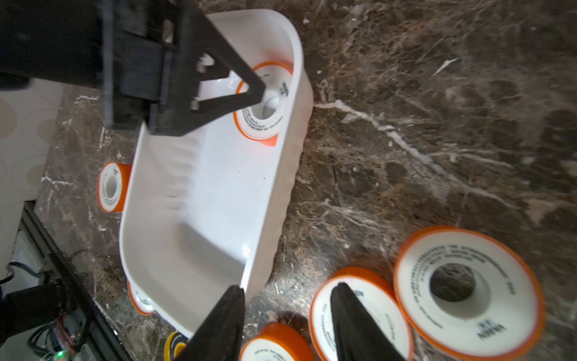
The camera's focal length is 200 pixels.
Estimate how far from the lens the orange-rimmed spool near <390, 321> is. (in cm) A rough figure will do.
14cm
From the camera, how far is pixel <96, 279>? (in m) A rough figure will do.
0.35m
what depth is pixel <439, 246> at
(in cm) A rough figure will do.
13cm
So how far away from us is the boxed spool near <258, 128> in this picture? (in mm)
192mm
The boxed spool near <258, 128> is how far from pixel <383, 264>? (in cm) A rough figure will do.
15cm
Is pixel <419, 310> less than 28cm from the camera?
yes
